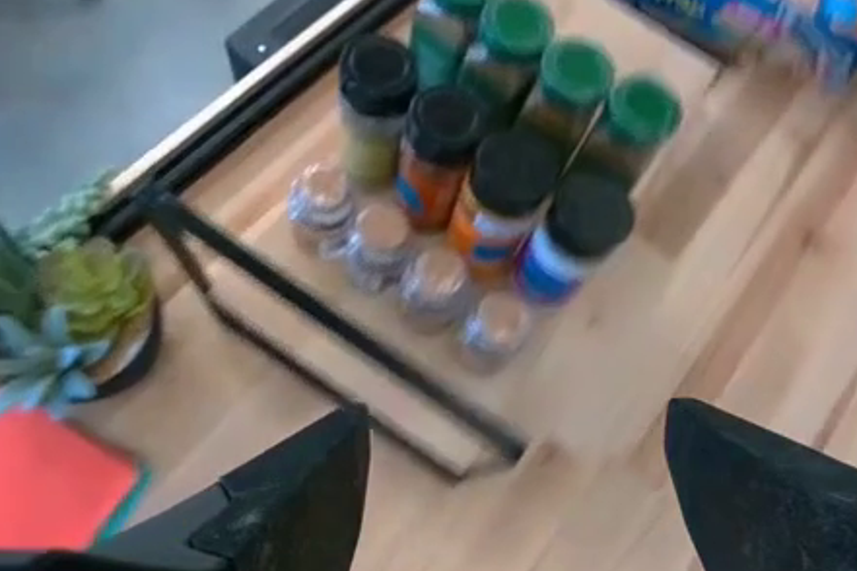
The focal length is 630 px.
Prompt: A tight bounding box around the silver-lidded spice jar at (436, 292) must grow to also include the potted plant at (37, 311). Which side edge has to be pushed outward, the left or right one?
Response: left

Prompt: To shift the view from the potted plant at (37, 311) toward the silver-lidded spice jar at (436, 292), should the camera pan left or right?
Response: right

